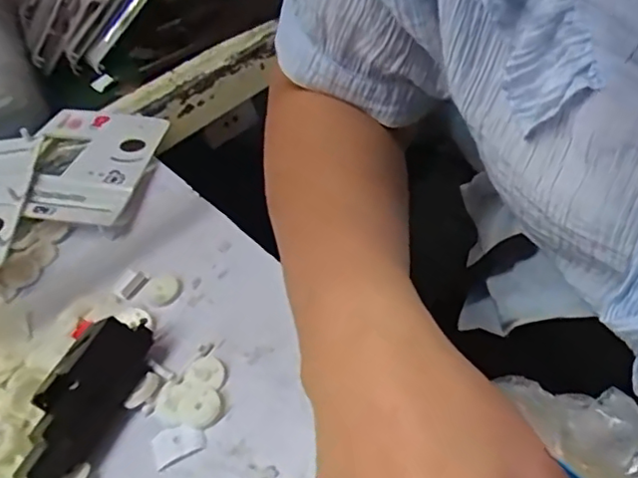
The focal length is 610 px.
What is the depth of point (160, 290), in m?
0.404
